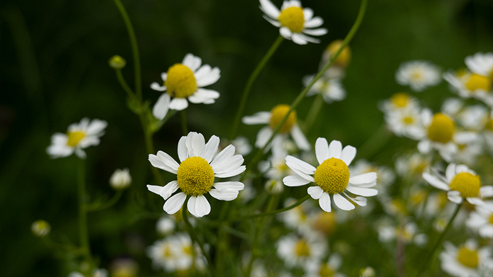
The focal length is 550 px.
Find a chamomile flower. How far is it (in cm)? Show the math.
Pixel: (198, 173)
Edges: (151, 191), (242, 157)
Apparent span = √((242 - 151)² + (191 - 157)²) = 97 px
Physical span ≈ 2.1 cm
Distance = focal length × physical span / apparent span = 550 × 2.1 / 97 = 11.9 cm
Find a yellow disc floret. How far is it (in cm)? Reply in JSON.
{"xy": [195, 176], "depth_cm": 11.9}
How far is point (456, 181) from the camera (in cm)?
14.5
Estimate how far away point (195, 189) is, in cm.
11.9
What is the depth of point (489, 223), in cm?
17.1
